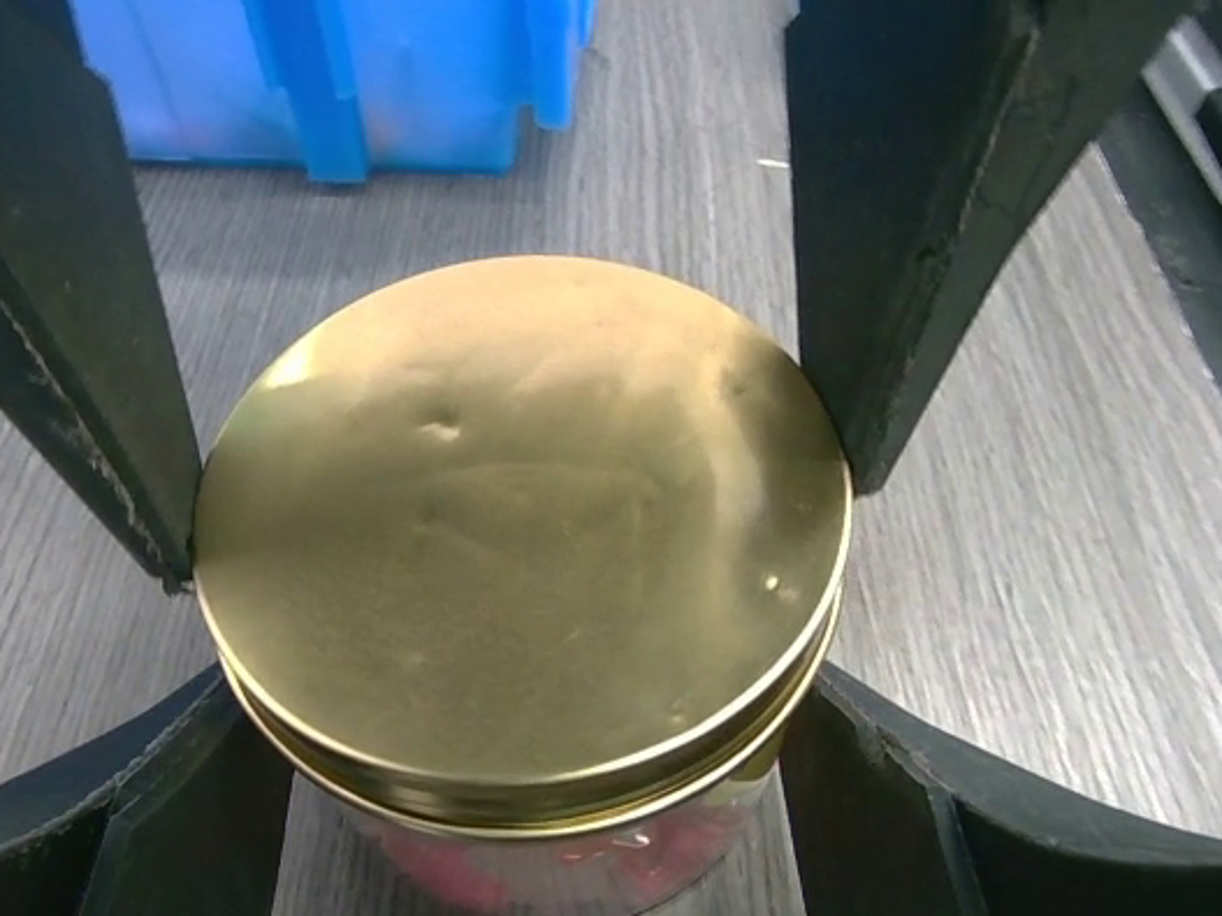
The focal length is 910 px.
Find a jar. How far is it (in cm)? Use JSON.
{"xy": [522, 515], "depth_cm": 10.7}
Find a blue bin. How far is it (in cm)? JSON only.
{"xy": [337, 84], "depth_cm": 22.9}
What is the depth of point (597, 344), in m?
0.12
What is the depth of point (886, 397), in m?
0.10
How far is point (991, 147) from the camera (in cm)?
8.0
